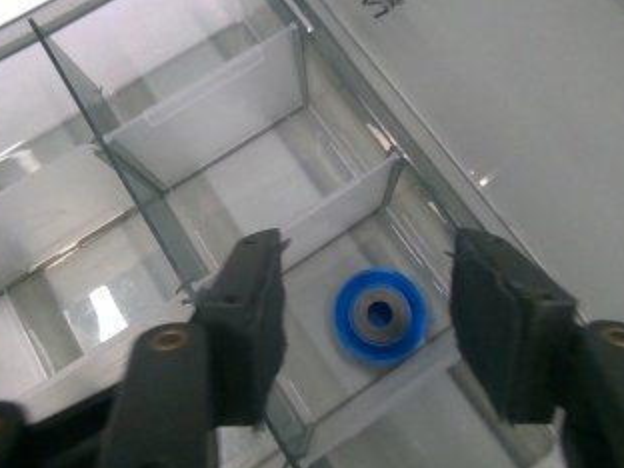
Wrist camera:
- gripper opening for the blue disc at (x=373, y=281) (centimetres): 3
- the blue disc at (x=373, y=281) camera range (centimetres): 14
